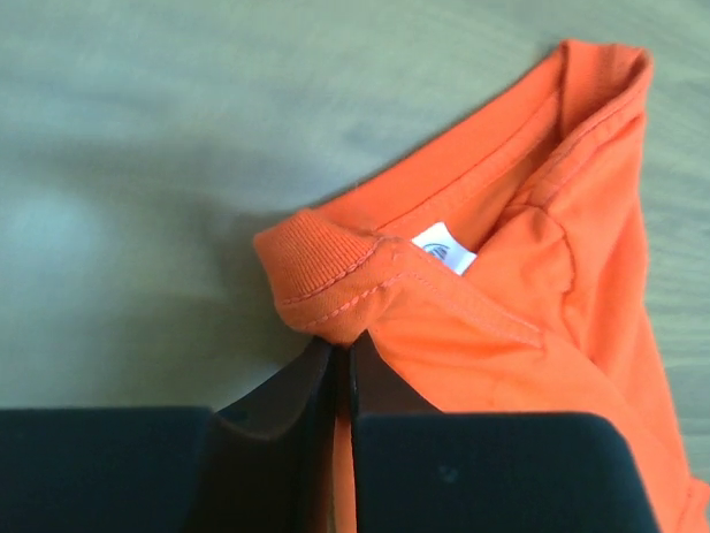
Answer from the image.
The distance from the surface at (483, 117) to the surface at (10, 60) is 15.2 centimetres.
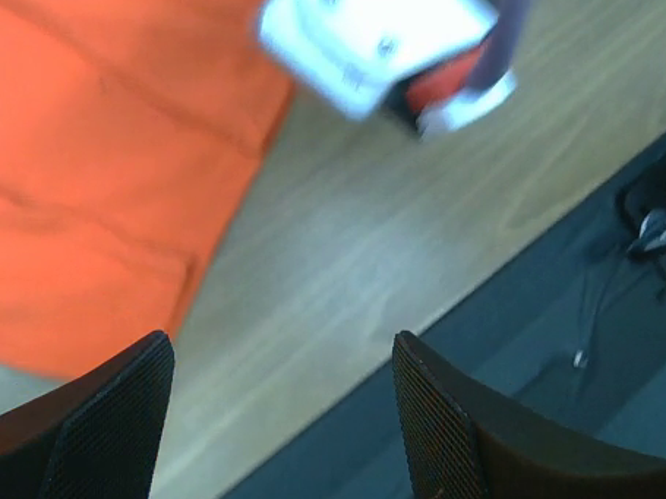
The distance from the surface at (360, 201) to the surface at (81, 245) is 15.0 centimetres.
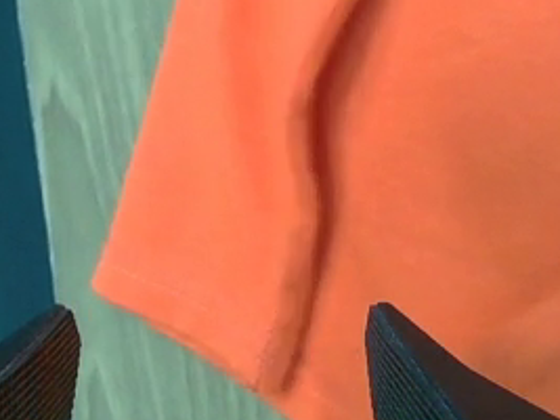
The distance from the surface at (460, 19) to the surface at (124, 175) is 13.4 centimetres.
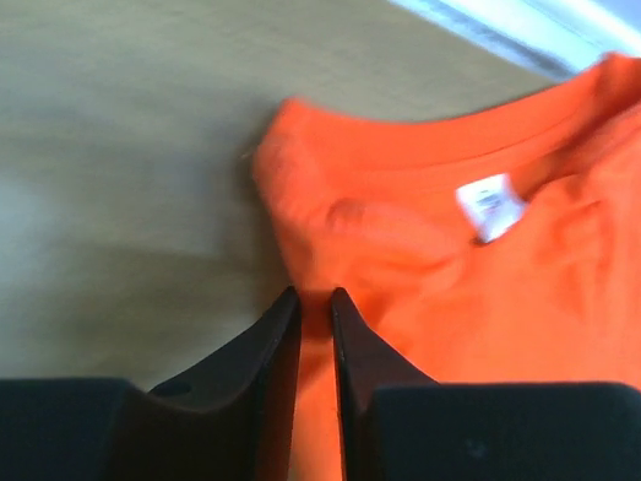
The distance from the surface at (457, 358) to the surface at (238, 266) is 10.0 centimetres.
